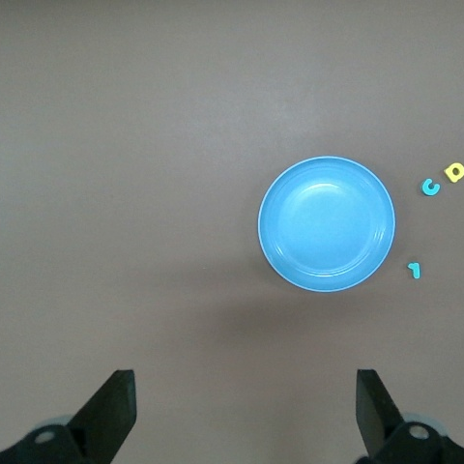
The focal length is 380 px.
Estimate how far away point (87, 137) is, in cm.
55.0
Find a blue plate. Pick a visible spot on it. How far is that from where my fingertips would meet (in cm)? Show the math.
Where the fingertips would meet: at (247, 377), depth ≈ 16.4 cm
Blue plate: at (326, 223), depth ≈ 56.0 cm
Forward = object depth − fingertip depth = 56.0 − 16.4 = 39.6 cm
Right of the fingertips ≈ 9.3 cm
Down from the fingertips ≈ -8.1 cm
Distance = √(forward² + right² + down²) = √(39.6² + 9.3² + (-8.1)²) = 41.5 cm
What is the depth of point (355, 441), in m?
0.616
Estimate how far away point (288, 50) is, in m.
0.529
